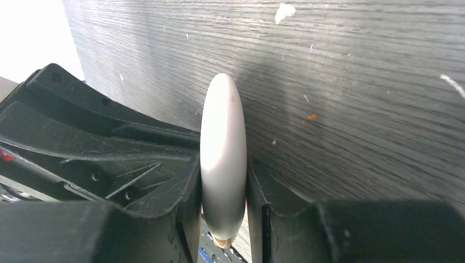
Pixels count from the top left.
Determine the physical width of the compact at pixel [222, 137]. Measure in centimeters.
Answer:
2 cm
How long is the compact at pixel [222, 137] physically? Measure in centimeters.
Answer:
9 cm
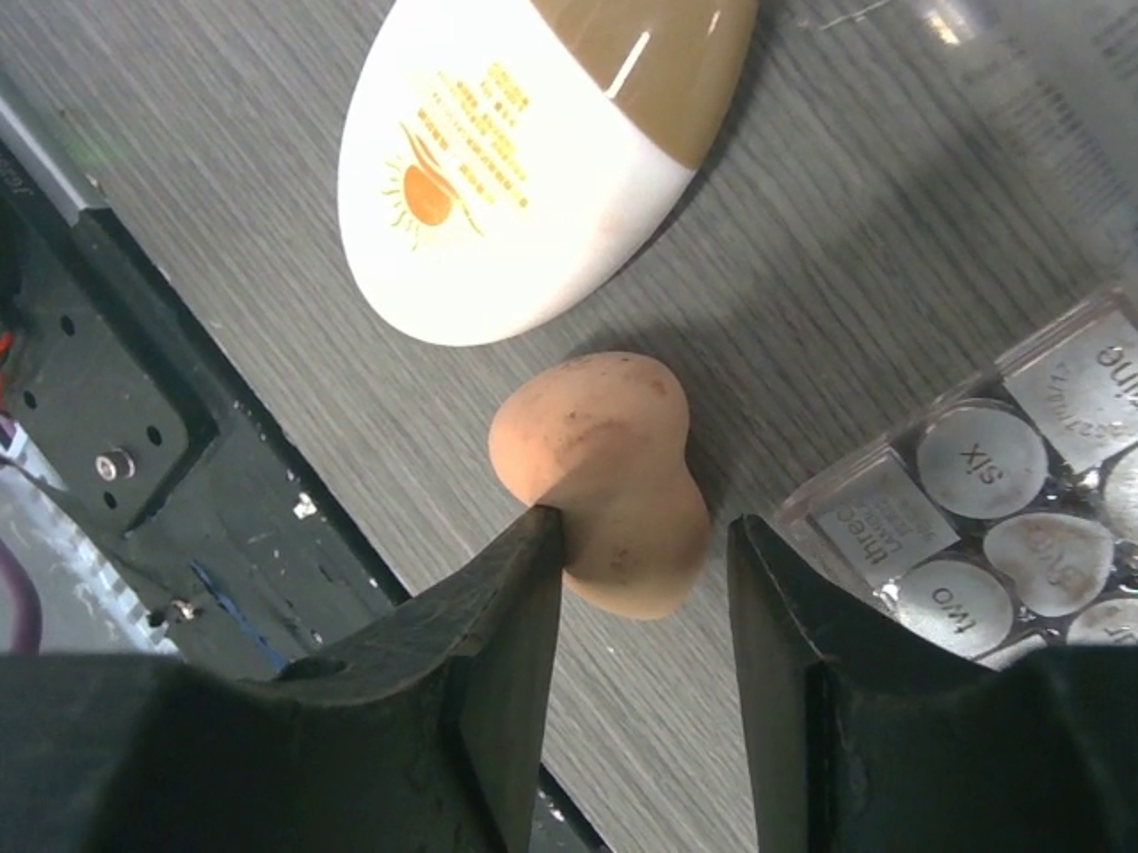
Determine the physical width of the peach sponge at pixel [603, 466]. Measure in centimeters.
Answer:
3 cm
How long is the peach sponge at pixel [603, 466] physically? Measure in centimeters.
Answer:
5 cm
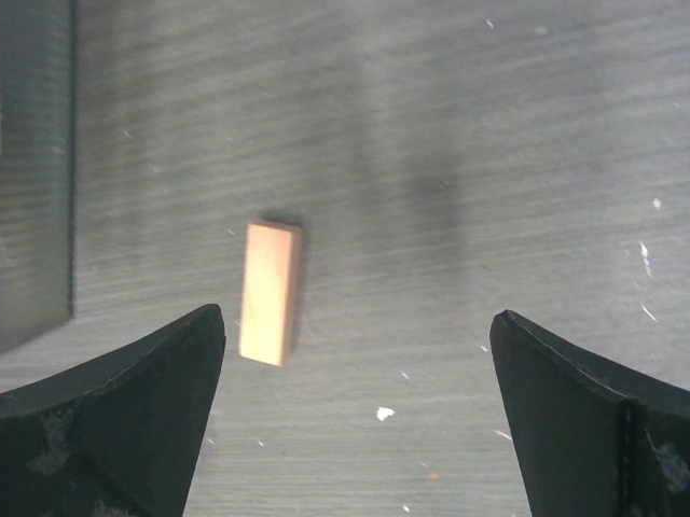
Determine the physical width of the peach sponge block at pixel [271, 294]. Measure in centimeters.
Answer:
3 cm
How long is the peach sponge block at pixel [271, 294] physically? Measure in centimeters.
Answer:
8 cm
